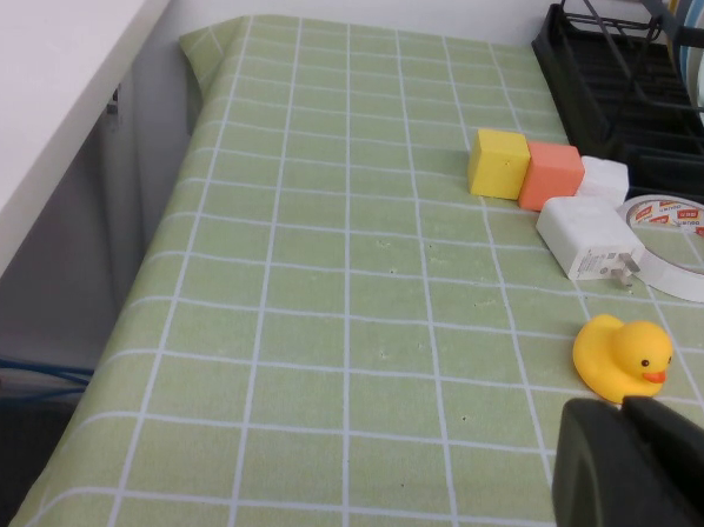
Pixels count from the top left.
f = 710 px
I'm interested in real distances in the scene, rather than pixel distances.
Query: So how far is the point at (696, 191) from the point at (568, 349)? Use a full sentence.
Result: Taking depth into account, the point at (696, 191) and the point at (568, 349) are 21 cm apart.
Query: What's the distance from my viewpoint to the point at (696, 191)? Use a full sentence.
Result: Judging by eye, the point at (696, 191) is 54 cm from the camera.
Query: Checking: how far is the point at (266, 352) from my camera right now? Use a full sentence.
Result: The z-distance from the camera to the point at (266, 352) is 38 cm.
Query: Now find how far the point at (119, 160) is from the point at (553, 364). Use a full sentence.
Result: The real-world distance between the point at (553, 364) and the point at (119, 160) is approximately 57 cm.
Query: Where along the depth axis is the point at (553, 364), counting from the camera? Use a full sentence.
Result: The point at (553, 364) appears at a camera distance of 40 cm.
